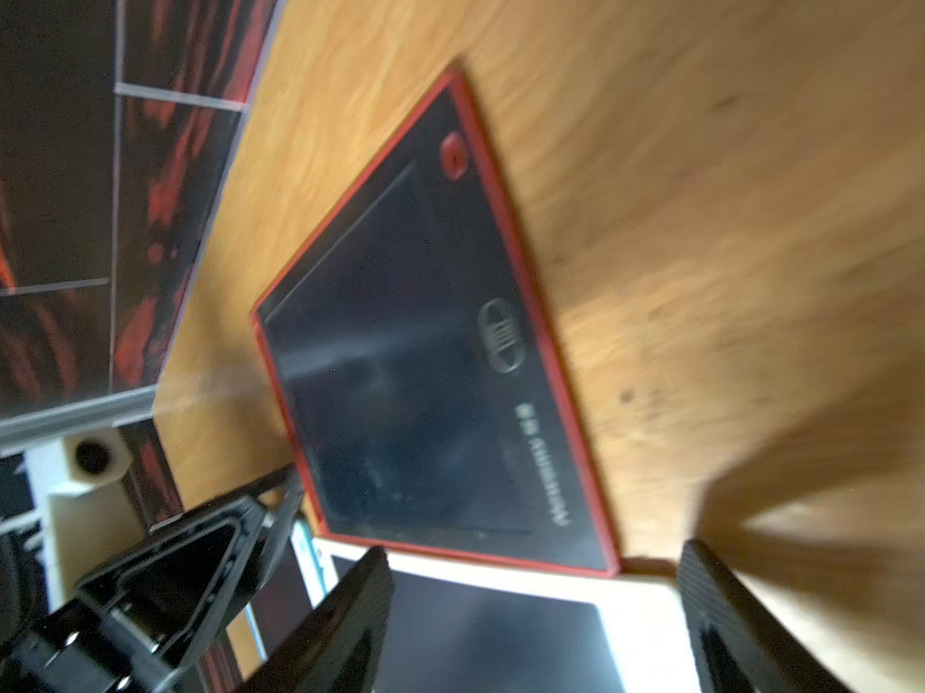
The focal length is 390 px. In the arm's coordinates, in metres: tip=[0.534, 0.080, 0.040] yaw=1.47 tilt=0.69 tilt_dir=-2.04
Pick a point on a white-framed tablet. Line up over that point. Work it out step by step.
White-framed tablet: pixel (597, 633)
Spot straight below the gripper: (577, 508)
Offset right in the image ≈ 0.008 m
Offset up in the image ≈ -0.038 m
Image right, in the arm's axes = (cos(yaw), sin(yaw)) = (cos(1.47), sin(1.47)) = (0.101, 0.995)
Image up, in the arm's axes = (-sin(yaw), cos(yaw)) = (-0.995, 0.101)
Move = offset right × image right + offset up × image up = 0.008 × (0.101, 0.995) + (-0.038) × (-0.995, 0.101) = (0.039, 0.004) m
New position = tip + move = (0.534, 0.080) + (0.039, 0.004) = (0.573, 0.084) m
Length of the move = √(0.039² + 0.004²) = 0.039 m
Lined up before the move (within 0.02 m)? 0.039 ≥ 0.02, so no
